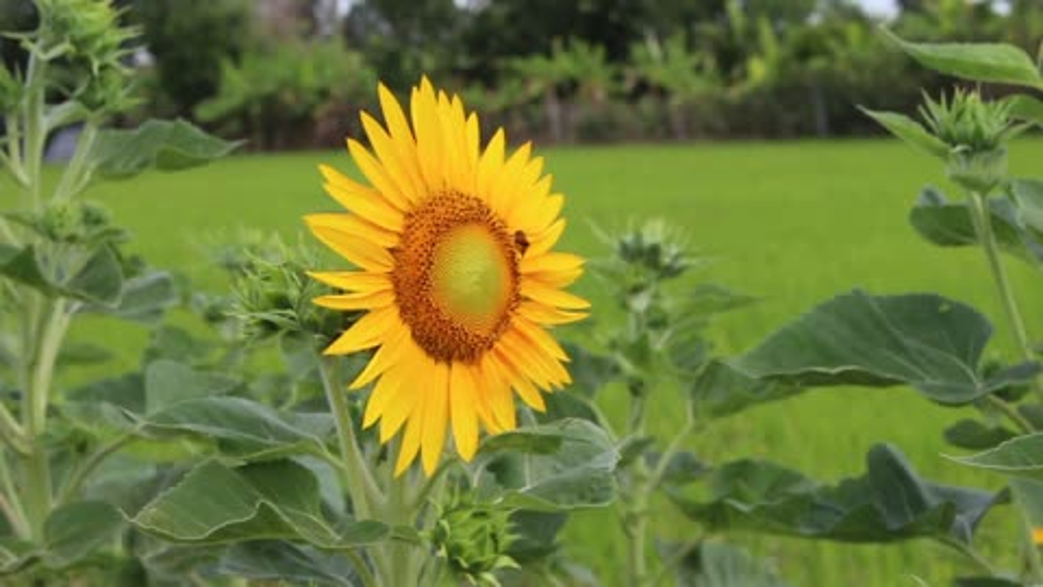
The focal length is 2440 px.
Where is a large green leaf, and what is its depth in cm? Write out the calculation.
Pixel: (842, 503)
Edge pixels: (672, 494), (1002, 498)
Apparent size = sqrt((1002 - 672)^2 + (498 - 494)^2) = 330 px
True size ≈ 17.9 cm
Depth = focal length * true size / apparent size = 2440 * 17.9 / 330 = 132.4 cm
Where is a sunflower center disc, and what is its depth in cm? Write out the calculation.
Pixel: (455, 277)
Edge pixels: (453, 194), (459, 359)
Apparent size = sqrt((459 - 453)^2 + (359 - 194)^2) = 165 px
True size ≈ 6.8 cm
Depth = focal length * true size / apparent size = 2440 * 6.8 / 165 = 100.6 cm
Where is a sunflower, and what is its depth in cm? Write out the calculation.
Pixel: (446, 275)
Edge pixels: (424, 79), (468, 457)
Apparent size = sqrt((468 - 424)^2 + (457 - 79)^2) = 381 px
True size ≈ 15.8 cm
Depth = focal length * true size / apparent size = 2440 * 15.8 / 381 = 101.2 cm
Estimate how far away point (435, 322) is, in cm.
100.2
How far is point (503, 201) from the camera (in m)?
1.025
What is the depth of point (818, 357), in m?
1.275
